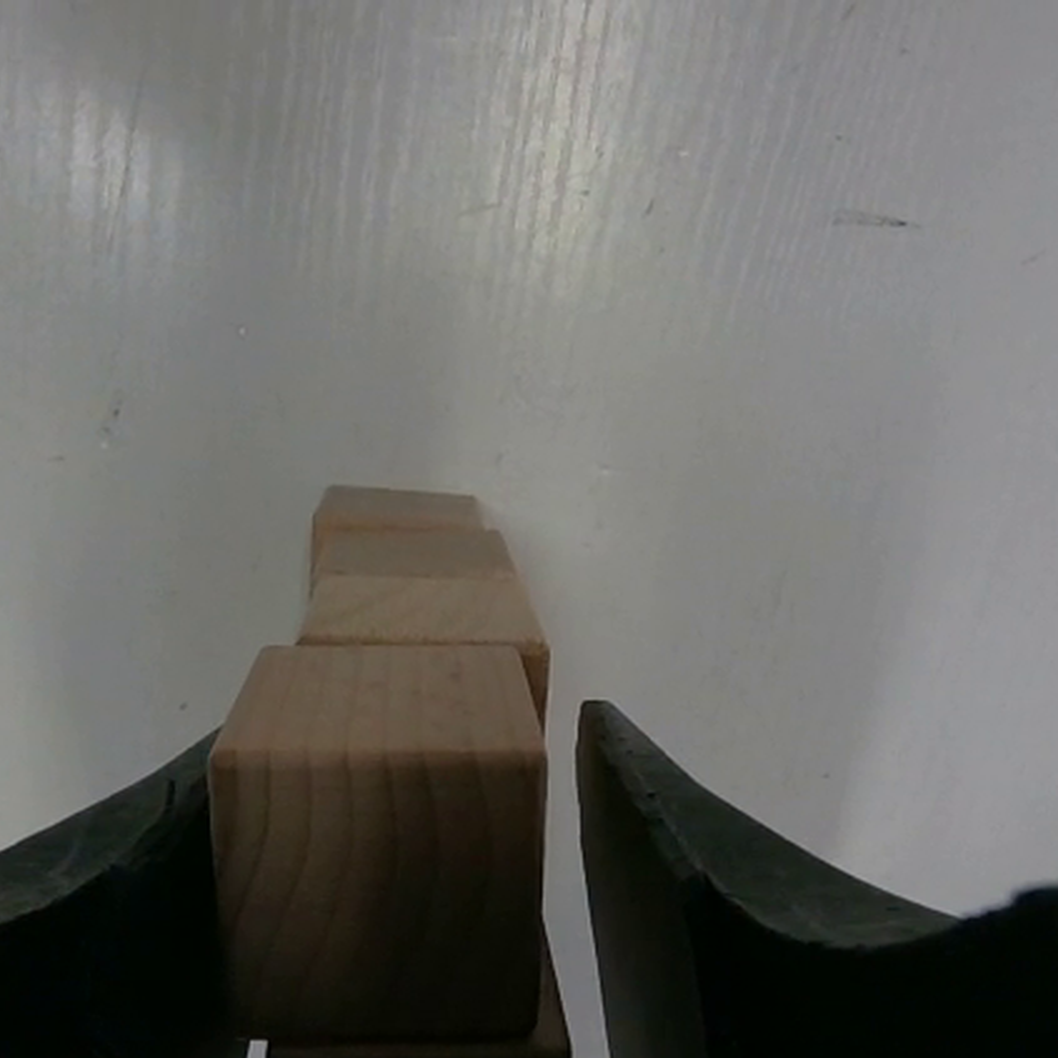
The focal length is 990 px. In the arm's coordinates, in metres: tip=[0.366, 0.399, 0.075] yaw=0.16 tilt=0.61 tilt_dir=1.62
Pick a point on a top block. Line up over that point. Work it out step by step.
Top block: at (378, 839)
Going straight down, the gripper lands at: (435, 716)
Offset right in the picture ≈ -0.006 m
Offset up in the picture ≈ 0.014 m, after correcting for the viewing angle (in raw pixels, the point is below the landing spot)
Picture right, in the arm's axes = (cos(yaw), sin(yaw)) = (cos(0.16), sin(0.16)) = (0.987, 0.159)
Picture up, in the arm's axes = (-sin(yaw), cos(yaw)) = (-0.159, 0.987)
Move = offset right * picture right + offset up * picture up = -0.006 * (0.987, 0.159) + 0.014 * (-0.159, 0.987) = (-0.008, 0.013) m
New position = tip + move = (0.366, 0.399) + (-0.008, 0.013) = (0.358, 0.412) m
Length of the move = sqrt((-0.008)^2 + 0.013^2) = 0.015 m
Lined up before moving (within 0.02 m)? 0.015 < 0.02, so yes
